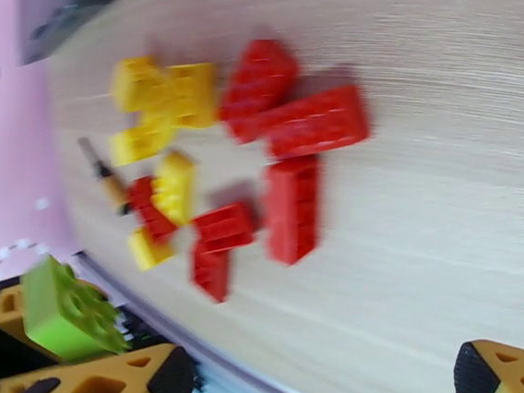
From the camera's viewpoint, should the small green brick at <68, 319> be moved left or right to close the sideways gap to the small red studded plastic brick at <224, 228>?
right

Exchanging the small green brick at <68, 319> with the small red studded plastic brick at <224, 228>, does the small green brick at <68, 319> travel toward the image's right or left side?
right

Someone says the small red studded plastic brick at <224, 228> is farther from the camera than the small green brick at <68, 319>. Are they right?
yes

